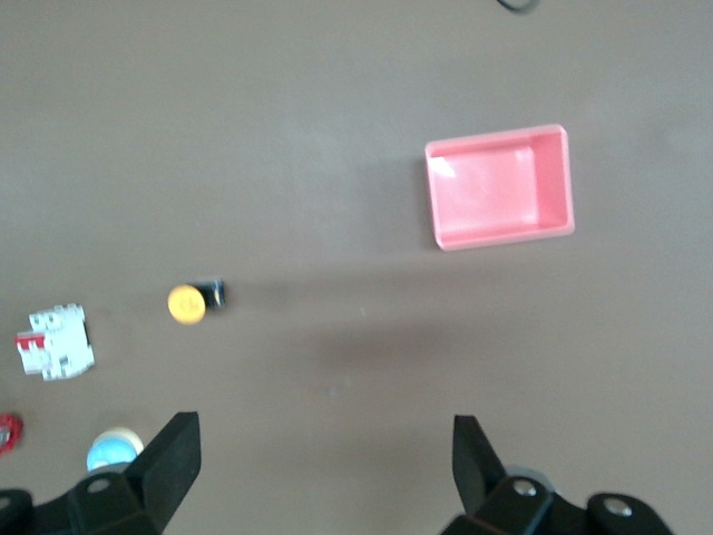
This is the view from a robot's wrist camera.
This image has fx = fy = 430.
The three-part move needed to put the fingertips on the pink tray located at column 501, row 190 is 18.5 cm to the right, 11.3 cm up and 36.4 cm forward.
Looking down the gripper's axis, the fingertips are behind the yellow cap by 29.7 cm.
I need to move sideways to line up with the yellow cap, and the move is 17.0 cm to the left.
